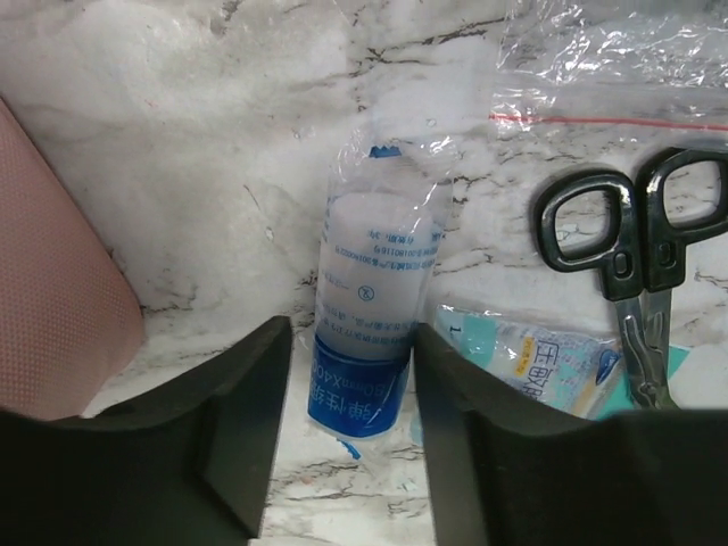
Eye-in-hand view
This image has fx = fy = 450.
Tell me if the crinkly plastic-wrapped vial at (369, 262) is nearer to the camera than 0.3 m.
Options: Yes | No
Yes
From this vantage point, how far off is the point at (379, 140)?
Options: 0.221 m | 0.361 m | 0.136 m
0.136 m
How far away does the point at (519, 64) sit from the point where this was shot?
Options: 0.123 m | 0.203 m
0.123 m
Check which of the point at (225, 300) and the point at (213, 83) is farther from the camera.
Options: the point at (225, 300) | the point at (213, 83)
the point at (225, 300)
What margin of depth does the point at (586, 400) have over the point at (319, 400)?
0.025 m
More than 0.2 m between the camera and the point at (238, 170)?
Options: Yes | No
No
